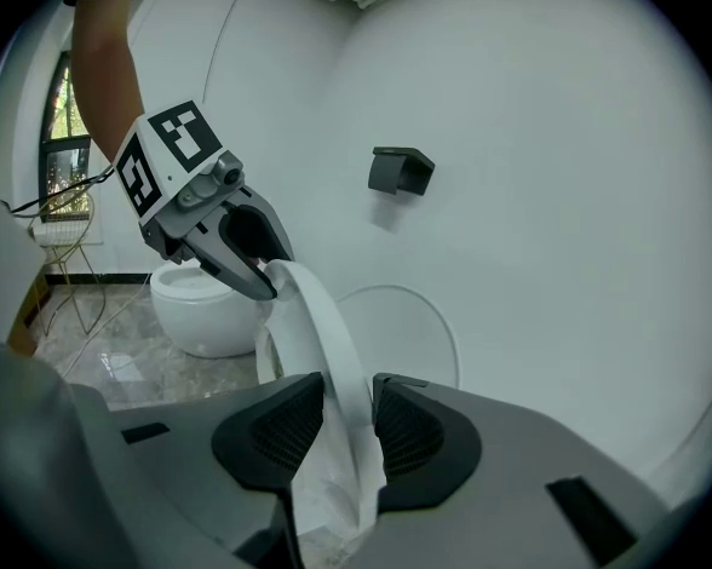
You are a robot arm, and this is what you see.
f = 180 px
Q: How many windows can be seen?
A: There is one window in view.
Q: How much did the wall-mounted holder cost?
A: Can't tell from the photo
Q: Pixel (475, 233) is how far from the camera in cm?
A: Approx. 39.5 centimetres
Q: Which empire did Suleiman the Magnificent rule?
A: The Ottoman Empire
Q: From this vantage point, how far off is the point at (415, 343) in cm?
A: Approx. 23.3 centimetres
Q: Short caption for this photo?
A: Two grippers holding a white ring-shaped object in a bathroom
